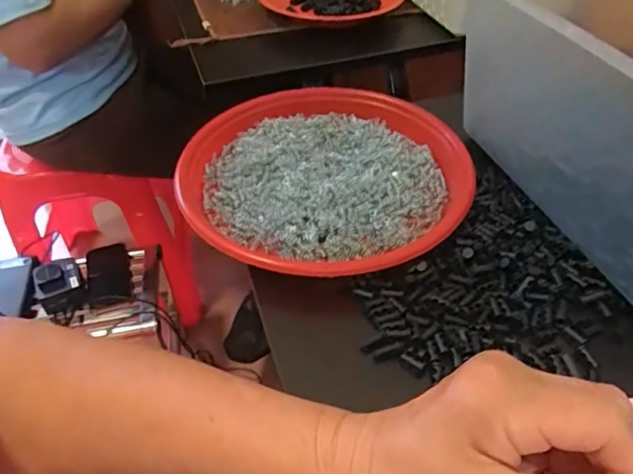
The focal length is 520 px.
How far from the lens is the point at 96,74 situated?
877mm

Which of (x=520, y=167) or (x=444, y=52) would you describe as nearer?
(x=520, y=167)

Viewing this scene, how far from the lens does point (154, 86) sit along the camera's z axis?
0.929 metres

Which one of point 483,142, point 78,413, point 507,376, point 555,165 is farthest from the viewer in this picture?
point 483,142

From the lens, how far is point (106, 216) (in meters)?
1.516

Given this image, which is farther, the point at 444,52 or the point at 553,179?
the point at 444,52

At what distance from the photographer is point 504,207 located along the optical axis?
16.40 inches

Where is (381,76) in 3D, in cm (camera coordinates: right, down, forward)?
(8.4, -20.8, 67.3)

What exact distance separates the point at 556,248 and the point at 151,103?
749 mm

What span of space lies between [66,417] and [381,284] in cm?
20.7

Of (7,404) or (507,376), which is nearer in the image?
(507,376)

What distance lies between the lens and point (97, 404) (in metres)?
0.258

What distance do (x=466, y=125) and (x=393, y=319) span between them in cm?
22.5

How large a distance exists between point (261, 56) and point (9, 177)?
592 mm

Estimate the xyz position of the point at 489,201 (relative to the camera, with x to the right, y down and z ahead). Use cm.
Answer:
(14.0, -2.9, 42.2)

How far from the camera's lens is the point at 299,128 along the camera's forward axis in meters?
0.484

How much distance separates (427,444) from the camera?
0.206 metres

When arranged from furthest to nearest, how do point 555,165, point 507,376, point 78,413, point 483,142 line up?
point 483,142
point 555,165
point 78,413
point 507,376

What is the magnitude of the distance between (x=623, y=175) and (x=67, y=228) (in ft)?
4.965

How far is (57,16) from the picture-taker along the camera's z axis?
0.690 metres

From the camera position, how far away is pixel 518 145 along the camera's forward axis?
1.398 feet

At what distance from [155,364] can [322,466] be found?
10.6 cm

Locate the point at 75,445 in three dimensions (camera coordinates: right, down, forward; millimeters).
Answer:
(-121, 104, 259)
